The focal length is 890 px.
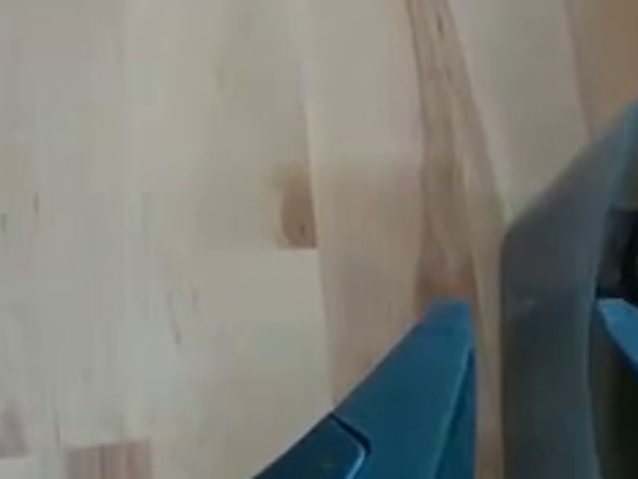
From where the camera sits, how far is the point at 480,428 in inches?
9.37

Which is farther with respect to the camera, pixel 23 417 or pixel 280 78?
pixel 280 78

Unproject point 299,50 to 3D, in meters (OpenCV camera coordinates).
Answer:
(-0.005, -0.053, 0.253)

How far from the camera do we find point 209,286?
9.12 inches

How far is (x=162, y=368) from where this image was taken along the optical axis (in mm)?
225

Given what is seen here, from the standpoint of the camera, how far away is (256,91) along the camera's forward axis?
247 millimetres

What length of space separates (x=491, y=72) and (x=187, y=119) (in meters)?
0.092

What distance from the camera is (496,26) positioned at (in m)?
0.272

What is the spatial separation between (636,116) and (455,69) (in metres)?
0.086

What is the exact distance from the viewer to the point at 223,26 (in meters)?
0.250

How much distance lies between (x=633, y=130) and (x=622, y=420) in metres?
0.117

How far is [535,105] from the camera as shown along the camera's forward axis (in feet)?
0.879

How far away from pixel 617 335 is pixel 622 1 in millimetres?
223

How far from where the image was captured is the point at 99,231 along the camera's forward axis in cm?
22.9

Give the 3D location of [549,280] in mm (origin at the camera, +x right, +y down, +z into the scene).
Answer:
(59, 11, 223)

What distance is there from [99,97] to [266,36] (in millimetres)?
48

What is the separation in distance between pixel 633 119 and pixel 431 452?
0.140 metres

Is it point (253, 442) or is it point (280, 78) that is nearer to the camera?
point (253, 442)

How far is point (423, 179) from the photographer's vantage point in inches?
9.96

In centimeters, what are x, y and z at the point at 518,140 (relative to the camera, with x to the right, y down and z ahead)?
(6.1, -3.0, 26.4)
